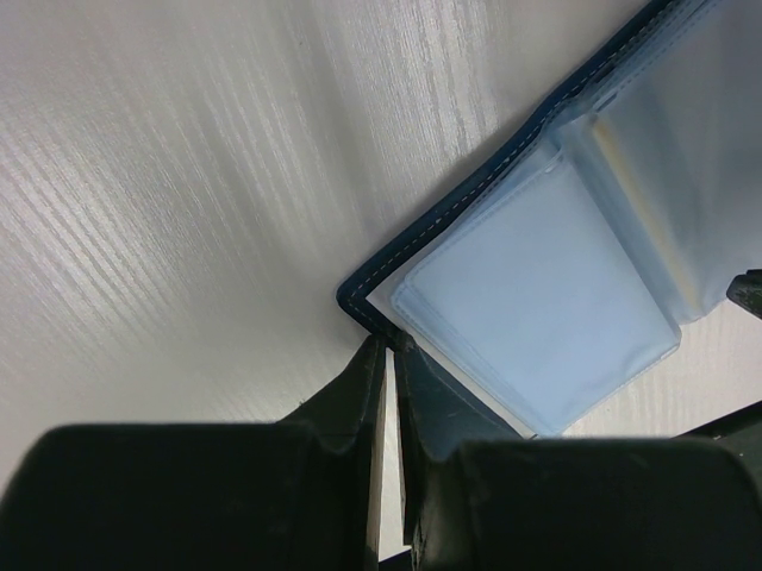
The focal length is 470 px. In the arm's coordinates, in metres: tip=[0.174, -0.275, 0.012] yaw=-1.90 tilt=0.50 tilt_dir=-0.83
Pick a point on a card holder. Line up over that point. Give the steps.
Card holder: at (607, 232)
Going straight down, the gripper lands at: (388, 342)
Gap right in the picture ≈ 0.067 m
Gap up in the picture ≈ 0.035 m
Picture right, in the arm's axes = (cos(yaw), sin(yaw)) = (cos(-1.90), sin(-1.90)) = (-0.323, -0.946)
Picture up, in the arm's axes = (-sin(yaw), cos(yaw)) = (0.946, -0.323)
Move = gap right × picture right + gap up × picture up = 0.067 × (-0.323, -0.946) + 0.035 × (0.946, -0.323) = (0.011, -0.075) m
Target = tip + move = (0.174, -0.275) + (0.011, -0.075) = (0.185, -0.350) m
Distance to move = √(0.011² + (-0.075)²) = 0.076 m
Lined up before moving (within 0.02 m)? 0.076 ≥ 0.02, so no
